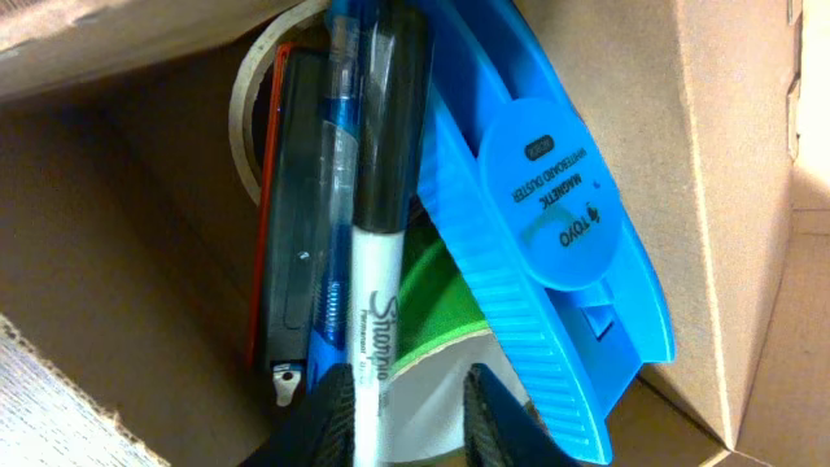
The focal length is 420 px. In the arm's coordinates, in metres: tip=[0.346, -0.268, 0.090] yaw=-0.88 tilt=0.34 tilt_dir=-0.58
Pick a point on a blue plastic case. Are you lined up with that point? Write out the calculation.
Blue plastic case: pixel (516, 188)
Going straight down, the gripper lands at: (393, 345)
Error right in the image ≈ 0.033 m
Error up in the image ≈ 0.039 m
Image right, in the arm's axes = (cos(yaw), sin(yaw)) = (cos(-0.88), sin(-0.88)) = (0.637, -0.771)
Image up, in the arm's axes = (-sin(yaw), cos(yaw)) = (0.771, 0.637)
Move = error right × image right + error up × image up = 0.033 × (0.637, -0.771) + 0.039 × (0.771, 0.637) = (0.051, -0.001) m
New position = tip + move = (0.346, -0.268) + (0.051, -0.001) = (0.397, -0.269) m
Distance to move = √(0.051² + (-0.001)²) = 0.051 m
Lined up (within 0.02 m)? 0.051 ≥ 0.02, so no
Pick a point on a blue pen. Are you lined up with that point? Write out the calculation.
Blue pen: pixel (327, 339)
Going straight down, the gripper lands at: (393, 345)
Error right in the image ≈ -0.015 m
Error up in the image ≈ -0.003 m
Image right, in the arm's axes = (cos(yaw), sin(yaw)) = (cos(-0.88), sin(-0.88)) = (0.637, -0.771)
Image up, in the arm's axes = (-sin(yaw), cos(yaw)) = (0.771, 0.637)
Move = error right × image right + error up × image up = -0.015 × (0.637, -0.771) + (-0.003) × (0.771, 0.637) = (-0.012, 0.010) m
New position = tip + move = (0.346, -0.268) + (-0.012, 0.010) = (0.334, -0.258) m
Distance to move = √((-0.012)² + 0.010²) = 0.016 m
Lined up (within 0.02 m)? 0.016 < 0.02, so yes
